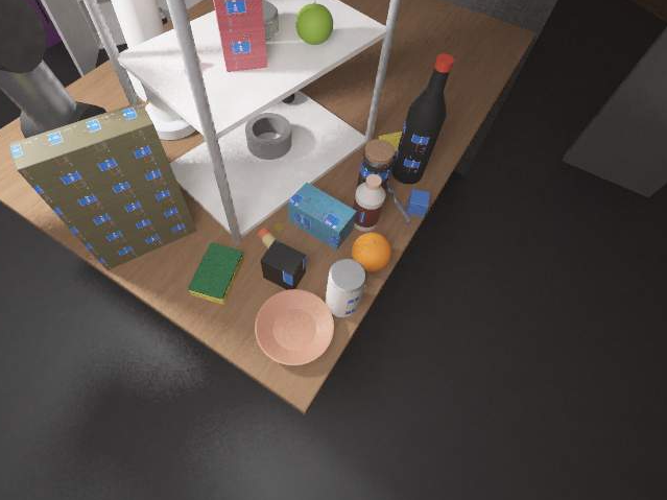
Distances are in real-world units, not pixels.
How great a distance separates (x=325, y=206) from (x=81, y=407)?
1115 millimetres

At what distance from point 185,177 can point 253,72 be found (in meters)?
0.338

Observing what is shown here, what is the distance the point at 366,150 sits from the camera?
807 mm

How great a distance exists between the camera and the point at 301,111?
3.402 feet

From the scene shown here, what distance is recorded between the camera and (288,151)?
961 millimetres

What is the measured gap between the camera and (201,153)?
93.8 centimetres

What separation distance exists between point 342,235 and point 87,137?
47.5 centimetres

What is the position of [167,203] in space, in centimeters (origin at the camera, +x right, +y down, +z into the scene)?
(-31.1, -8.8, 72.9)

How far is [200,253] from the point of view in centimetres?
81.6

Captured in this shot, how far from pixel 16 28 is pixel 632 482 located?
190.3 cm

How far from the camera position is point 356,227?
2.858 feet

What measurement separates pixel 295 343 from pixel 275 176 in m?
0.396

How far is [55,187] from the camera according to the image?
1.891 feet

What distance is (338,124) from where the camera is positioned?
3.348 ft

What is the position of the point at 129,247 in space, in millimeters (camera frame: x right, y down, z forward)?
(-401, -5, 766)

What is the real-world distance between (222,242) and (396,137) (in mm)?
496

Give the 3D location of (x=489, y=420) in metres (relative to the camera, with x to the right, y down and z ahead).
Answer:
(0.519, 0.569, 1.366)

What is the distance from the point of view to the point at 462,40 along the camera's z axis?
1270 mm
